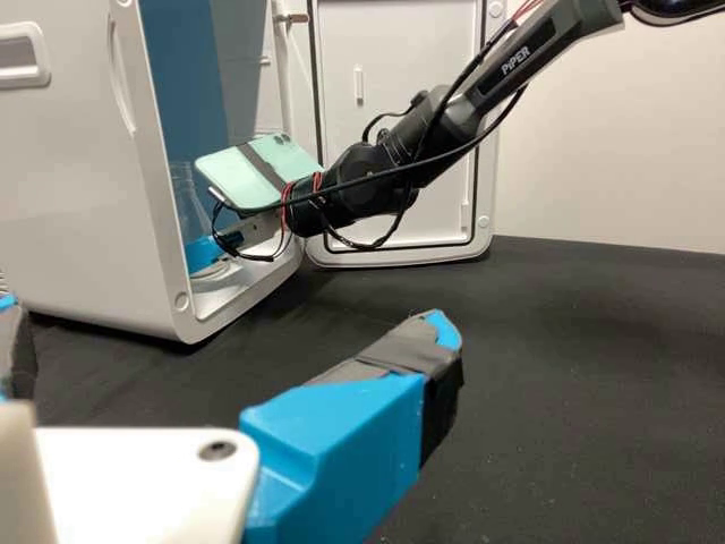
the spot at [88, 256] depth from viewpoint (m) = 0.51
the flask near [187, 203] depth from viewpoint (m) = 0.63
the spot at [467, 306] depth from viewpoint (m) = 0.60
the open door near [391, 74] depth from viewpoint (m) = 0.64
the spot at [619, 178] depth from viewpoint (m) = 0.75
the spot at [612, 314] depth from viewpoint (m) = 0.57
